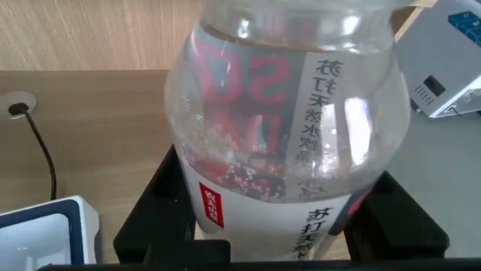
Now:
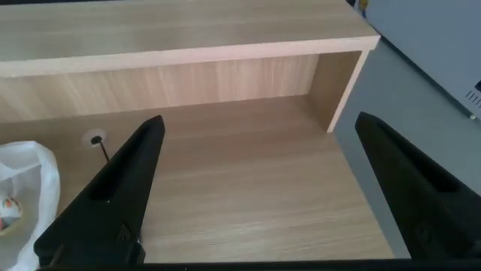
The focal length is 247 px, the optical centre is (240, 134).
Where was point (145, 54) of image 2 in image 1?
out of view
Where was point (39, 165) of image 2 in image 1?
out of view
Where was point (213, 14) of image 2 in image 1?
out of view
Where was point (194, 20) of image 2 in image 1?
out of view
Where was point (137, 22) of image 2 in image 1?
out of view
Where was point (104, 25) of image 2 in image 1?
out of view
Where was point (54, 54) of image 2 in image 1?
out of view
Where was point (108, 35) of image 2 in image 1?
out of view
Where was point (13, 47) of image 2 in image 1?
out of view
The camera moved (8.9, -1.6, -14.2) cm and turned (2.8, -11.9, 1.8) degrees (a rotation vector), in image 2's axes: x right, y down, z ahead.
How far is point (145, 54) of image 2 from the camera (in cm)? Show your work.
In image 1: out of view, so can't triangulate
Depth by eye ≈ 37.4 cm
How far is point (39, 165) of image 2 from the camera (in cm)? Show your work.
In image 1: out of view, so can't triangulate
Depth by eye ≈ 47.8 cm
